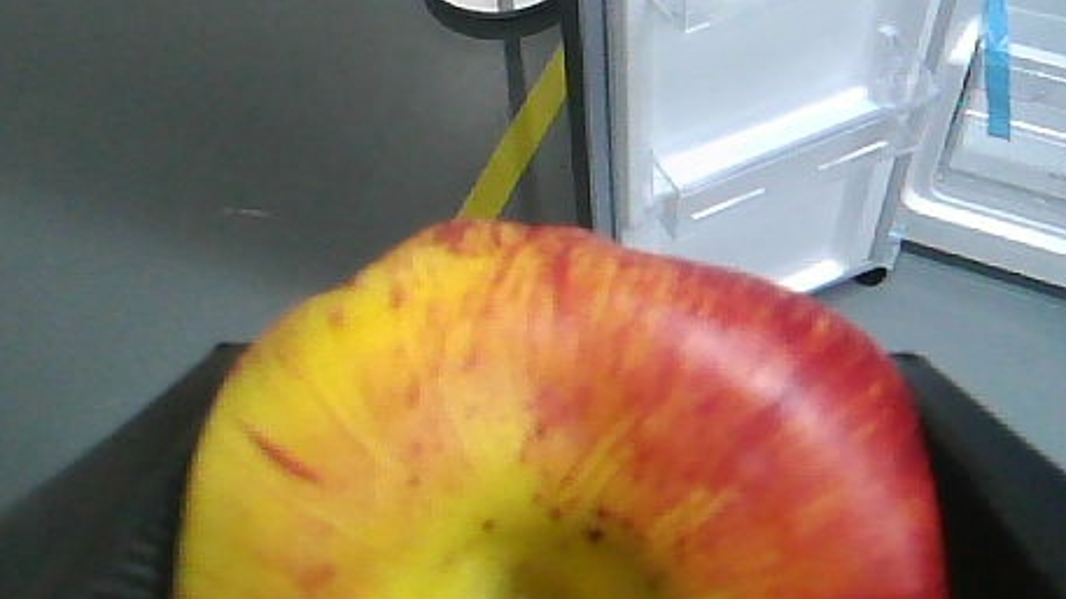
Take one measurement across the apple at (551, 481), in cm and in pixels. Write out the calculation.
Real size ≈ 5.9 cm
Edges: (190, 481), (931, 481)
Apparent size = 931 - 190 = 741 px
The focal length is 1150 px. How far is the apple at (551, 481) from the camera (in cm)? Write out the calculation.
Distance from the camera = focal length · real size / apparent size = 1150 · 5.9 / 741 = 9.2 cm
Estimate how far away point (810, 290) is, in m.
1.357
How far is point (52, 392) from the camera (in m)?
1.455
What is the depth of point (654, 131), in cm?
101.9
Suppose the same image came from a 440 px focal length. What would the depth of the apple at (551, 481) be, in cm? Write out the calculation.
Distance from the camera = focal length · real size / apparent size = 440 · 5.9 / 741 = 3.5 cm
